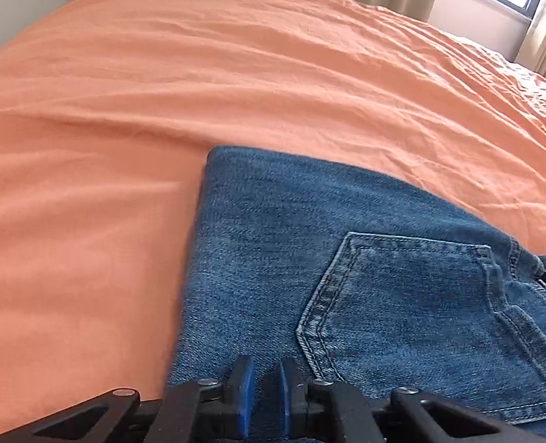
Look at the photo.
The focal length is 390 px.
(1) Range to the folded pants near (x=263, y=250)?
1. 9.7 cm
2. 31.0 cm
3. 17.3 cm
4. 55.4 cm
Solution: 3.
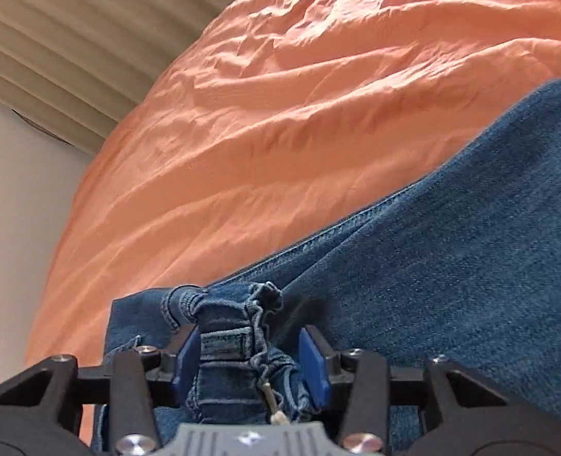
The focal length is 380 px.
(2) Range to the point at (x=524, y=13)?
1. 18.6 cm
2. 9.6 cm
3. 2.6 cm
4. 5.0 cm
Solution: 1.
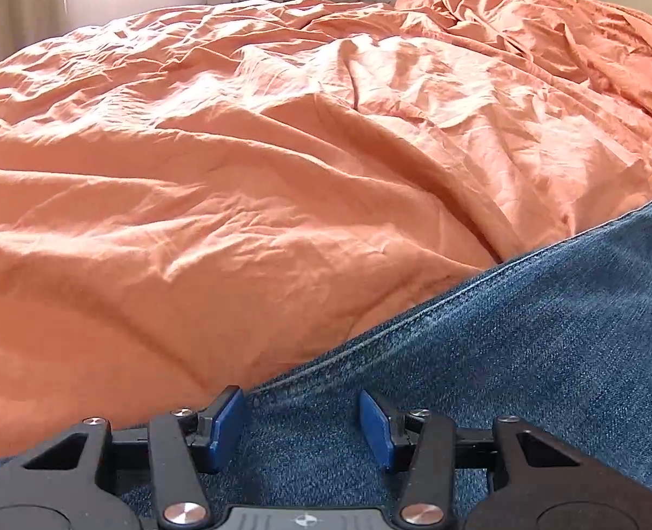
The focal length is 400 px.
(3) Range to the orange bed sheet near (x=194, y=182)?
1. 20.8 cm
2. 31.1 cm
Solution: 1.
